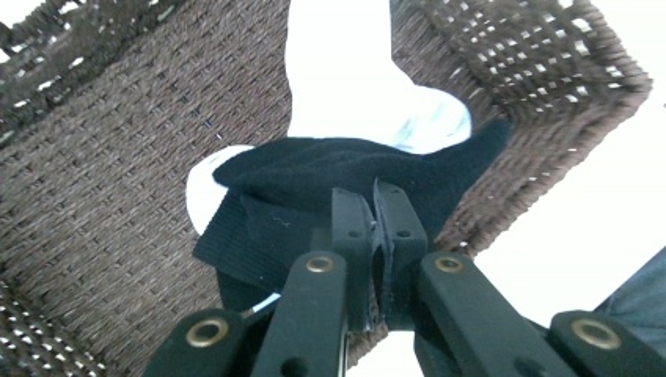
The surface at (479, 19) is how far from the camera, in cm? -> Looks like 22.9 cm.
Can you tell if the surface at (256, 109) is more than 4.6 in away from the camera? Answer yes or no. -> Yes
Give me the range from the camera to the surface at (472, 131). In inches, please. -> It's 11.2 in away.
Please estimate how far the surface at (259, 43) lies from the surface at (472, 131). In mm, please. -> My estimate is 186 mm.
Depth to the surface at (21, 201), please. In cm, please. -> Around 25.1 cm.
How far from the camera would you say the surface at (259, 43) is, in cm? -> Roughly 26.4 cm from the viewpoint.
